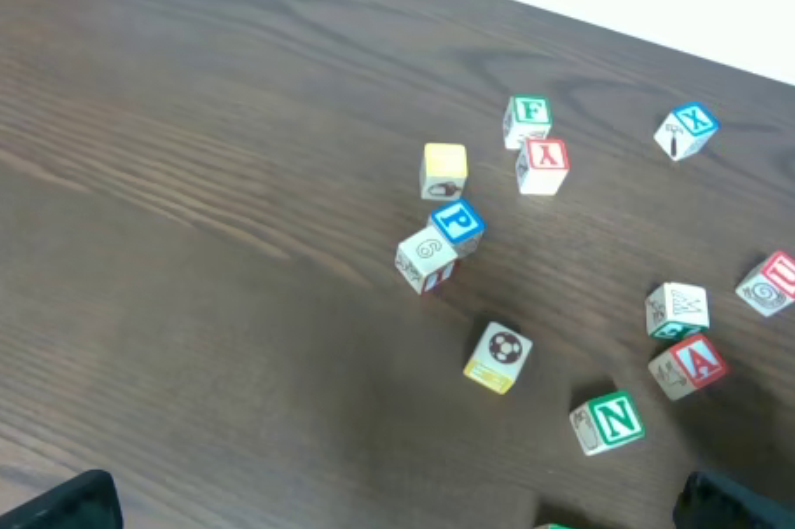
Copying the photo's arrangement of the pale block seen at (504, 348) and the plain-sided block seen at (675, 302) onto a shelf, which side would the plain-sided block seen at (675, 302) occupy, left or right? Right
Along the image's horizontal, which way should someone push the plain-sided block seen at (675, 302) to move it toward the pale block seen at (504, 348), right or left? Left
